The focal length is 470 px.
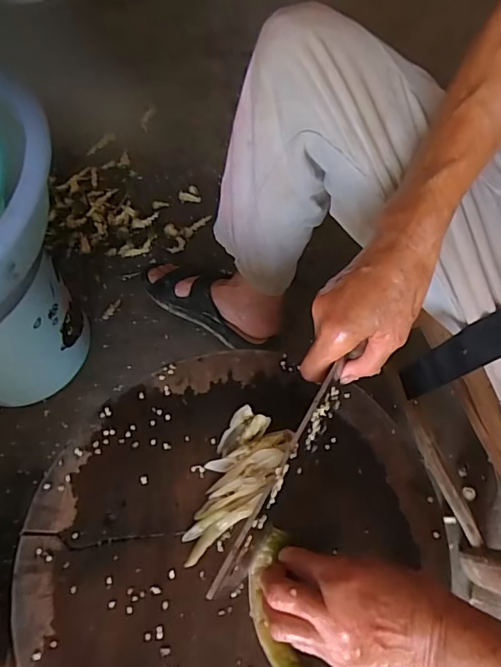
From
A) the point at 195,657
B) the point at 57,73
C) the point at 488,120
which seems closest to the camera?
the point at 488,120

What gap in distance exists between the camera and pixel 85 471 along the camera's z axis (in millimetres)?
445

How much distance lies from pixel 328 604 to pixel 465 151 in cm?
32.5

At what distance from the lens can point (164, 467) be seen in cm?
44.4

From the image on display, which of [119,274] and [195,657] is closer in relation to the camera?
[195,657]

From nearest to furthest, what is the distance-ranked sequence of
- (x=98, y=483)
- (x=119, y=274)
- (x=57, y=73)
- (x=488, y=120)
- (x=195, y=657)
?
(x=488, y=120)
(x=195, y=657)
(x=98, y=483)
(x=119, y=274)
(x=57, y=73)

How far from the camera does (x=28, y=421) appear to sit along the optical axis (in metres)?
0.766

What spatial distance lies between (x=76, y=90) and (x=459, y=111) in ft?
4.179

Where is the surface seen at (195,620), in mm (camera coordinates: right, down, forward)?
(-41, 227, 401)

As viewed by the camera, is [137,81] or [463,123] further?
[137,81]

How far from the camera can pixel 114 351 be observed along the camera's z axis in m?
0.803

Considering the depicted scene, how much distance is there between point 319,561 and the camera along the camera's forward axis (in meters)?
0.364

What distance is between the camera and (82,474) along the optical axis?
0.444 metres

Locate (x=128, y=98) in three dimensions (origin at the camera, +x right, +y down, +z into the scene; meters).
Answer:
(-0.343, -0.682, 1.360)

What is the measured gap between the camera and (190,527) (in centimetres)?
42.0

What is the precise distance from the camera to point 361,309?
0.327 m

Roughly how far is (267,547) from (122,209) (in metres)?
0.690

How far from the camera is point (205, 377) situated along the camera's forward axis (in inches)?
18.58

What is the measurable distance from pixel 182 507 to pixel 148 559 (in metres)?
0.047

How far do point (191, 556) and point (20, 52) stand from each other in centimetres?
126.8

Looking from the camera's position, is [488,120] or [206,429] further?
[206,429]

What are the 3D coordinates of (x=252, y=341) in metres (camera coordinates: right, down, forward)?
(0.008, 0.010, 0.759)

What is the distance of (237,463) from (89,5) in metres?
1.176
